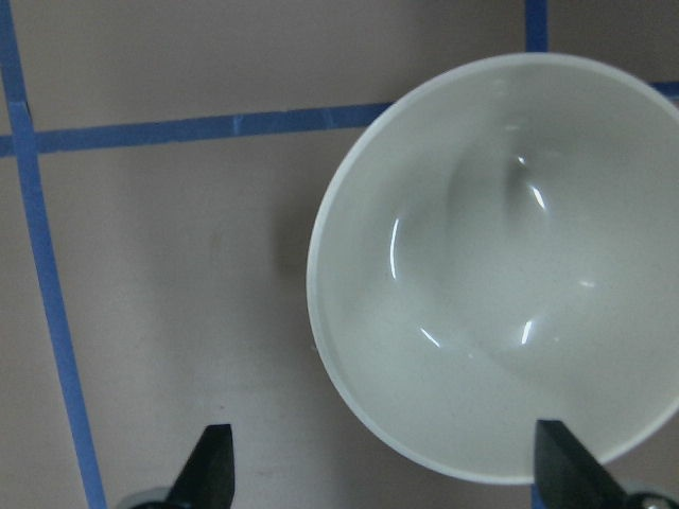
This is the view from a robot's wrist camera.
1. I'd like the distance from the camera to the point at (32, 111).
Around 216 millimetres.
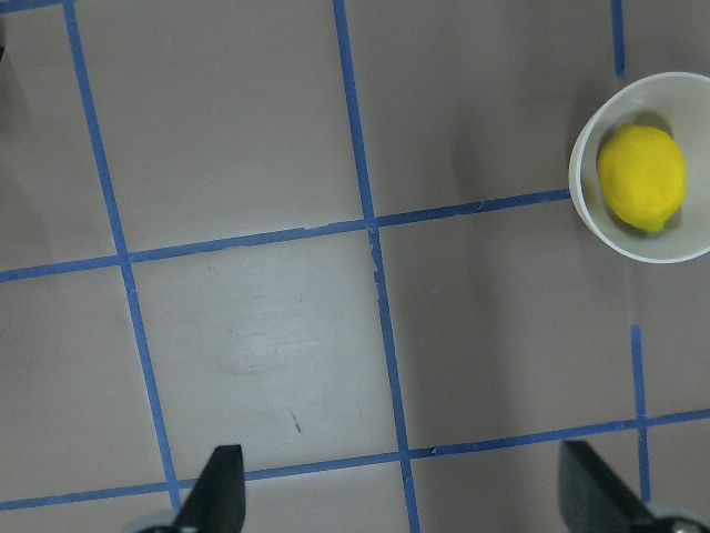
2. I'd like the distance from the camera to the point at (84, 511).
Around 530 millimetres.
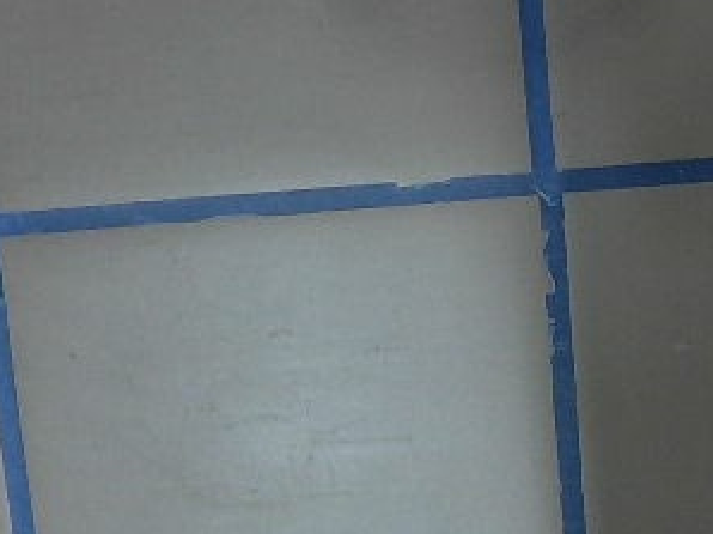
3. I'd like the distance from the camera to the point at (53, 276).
Around 487 millimetres.
